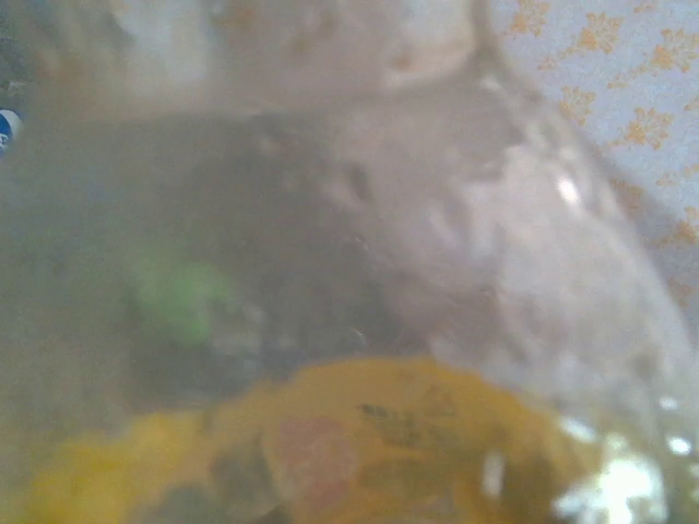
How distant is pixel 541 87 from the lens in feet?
1.982

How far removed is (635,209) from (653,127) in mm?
105

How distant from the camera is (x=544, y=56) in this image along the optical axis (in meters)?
0.597

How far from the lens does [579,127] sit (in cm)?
58.7

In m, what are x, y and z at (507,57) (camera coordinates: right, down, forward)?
(0.238, -0.300, 0.621)

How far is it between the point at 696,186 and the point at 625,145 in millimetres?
95

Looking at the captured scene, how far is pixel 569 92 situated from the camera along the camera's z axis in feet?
1.929

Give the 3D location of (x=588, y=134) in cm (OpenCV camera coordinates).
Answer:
(33.4, -17.6, 58.3)

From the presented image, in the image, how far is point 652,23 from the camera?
1.749ft

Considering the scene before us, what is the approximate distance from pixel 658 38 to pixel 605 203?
20.9cm

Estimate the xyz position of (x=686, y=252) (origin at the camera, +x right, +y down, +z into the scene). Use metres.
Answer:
(0.438, -0.013, 0.544)

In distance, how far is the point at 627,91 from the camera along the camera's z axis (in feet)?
1.821

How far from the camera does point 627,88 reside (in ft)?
1.820

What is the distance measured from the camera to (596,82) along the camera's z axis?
1.872ft

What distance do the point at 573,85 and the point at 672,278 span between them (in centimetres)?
28.9

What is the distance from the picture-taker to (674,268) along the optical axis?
55.2cm

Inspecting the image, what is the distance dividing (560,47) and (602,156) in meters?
0.161
